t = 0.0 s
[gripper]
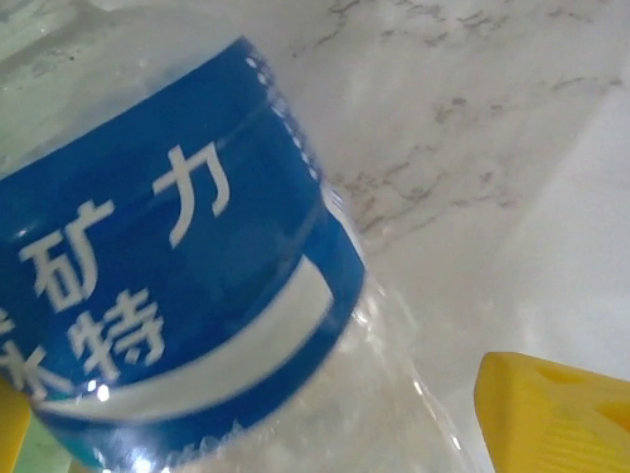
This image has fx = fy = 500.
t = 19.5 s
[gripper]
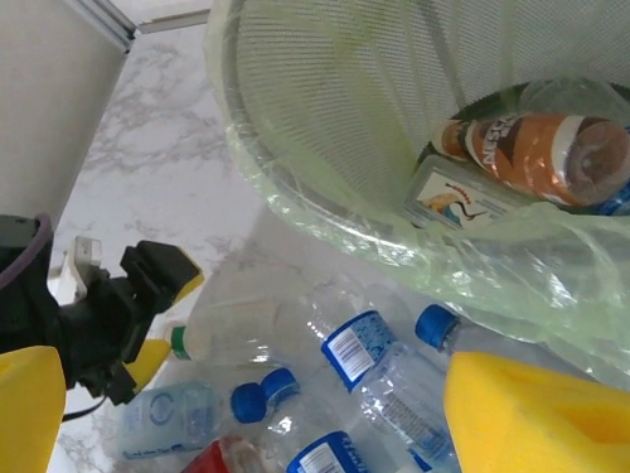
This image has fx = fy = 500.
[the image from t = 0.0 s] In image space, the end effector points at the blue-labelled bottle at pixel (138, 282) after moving up.
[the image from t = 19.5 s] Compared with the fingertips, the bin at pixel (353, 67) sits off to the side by 0.07 meters right.
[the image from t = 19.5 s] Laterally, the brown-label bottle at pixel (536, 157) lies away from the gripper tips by 0.18 meters right.
